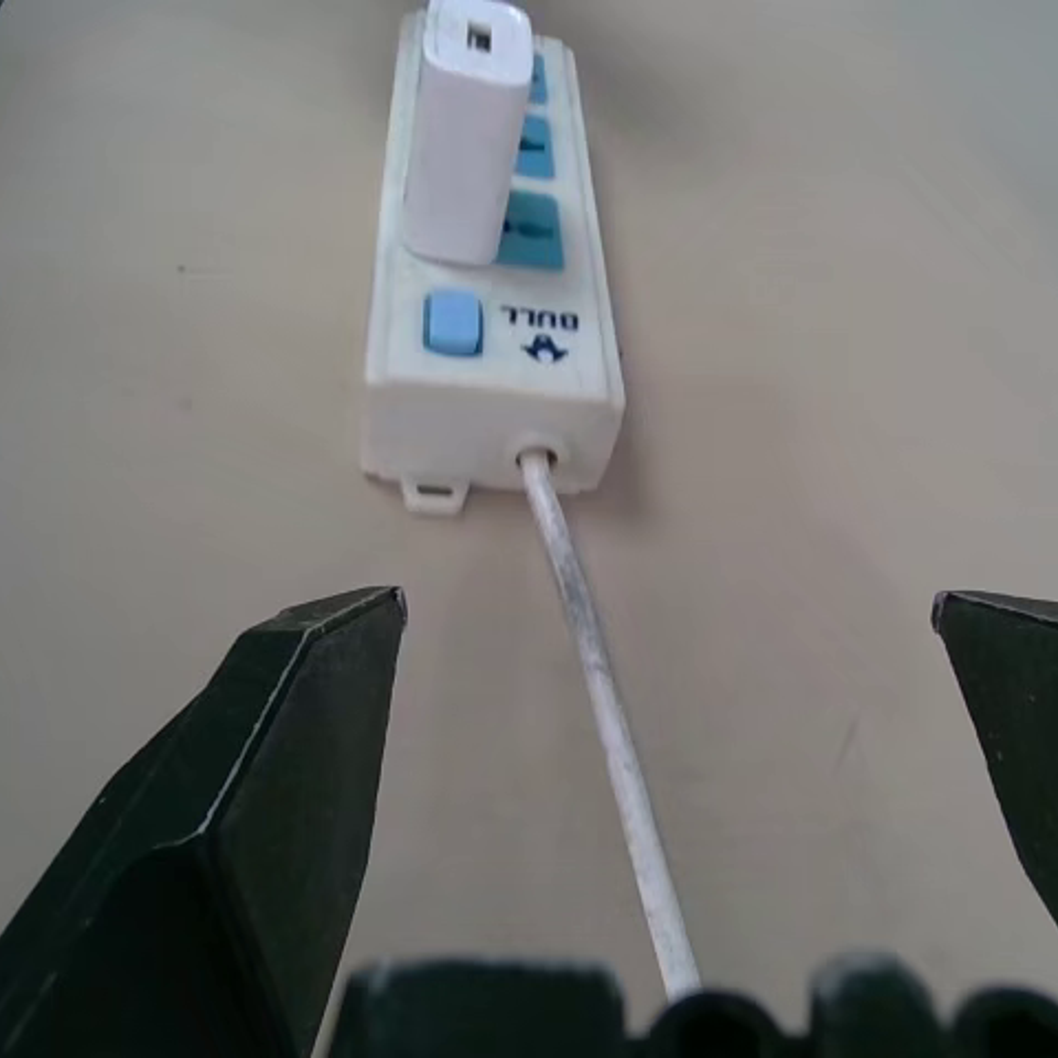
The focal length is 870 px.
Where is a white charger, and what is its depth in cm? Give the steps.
Position in the image: (474, 60)
Opposite edges: (412, 125), (519, 137)
Size in pixels = sqrt((519 - 412)^2 + (137 - 125)^2) = 108 px
Actual size: about 2.3 cm
Depth = focal length * actual size / size in pixels = 870 * 2.3 / 108 = 18.5 cm
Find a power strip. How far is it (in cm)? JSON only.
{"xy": [494, 358], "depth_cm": 19.4}
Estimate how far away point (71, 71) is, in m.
0.271
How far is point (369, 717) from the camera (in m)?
0.089
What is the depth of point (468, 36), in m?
0.187
